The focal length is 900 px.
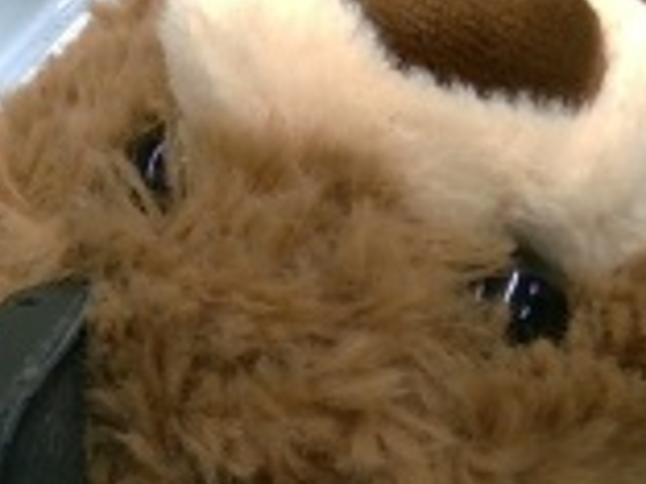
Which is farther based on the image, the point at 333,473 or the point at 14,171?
the point at 14,171

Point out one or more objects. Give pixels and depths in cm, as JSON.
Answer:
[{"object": "bear", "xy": [395, 399], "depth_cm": 7.2}]

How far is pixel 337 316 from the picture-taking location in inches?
2.84

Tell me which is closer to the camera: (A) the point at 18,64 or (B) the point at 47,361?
(B) the point at 47,361

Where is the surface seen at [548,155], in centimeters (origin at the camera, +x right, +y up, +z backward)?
(1.8, 0.7, -7.3)

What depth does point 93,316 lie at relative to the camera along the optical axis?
3.11 inches

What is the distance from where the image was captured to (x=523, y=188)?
0.239ft

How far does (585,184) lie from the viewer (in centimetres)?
7.3

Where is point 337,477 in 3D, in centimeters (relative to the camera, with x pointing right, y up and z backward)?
(0.1, -1.9, -7.2)

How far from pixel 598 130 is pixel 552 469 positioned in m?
0.028

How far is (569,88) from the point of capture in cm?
7.3

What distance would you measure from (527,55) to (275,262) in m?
0.026

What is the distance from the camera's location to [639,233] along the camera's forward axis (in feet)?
0.252

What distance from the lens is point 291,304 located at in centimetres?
7.3

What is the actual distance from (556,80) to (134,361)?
0.138ft

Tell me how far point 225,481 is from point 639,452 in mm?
35

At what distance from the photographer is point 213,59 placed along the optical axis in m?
0.077

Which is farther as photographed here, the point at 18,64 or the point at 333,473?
the point at 18,64
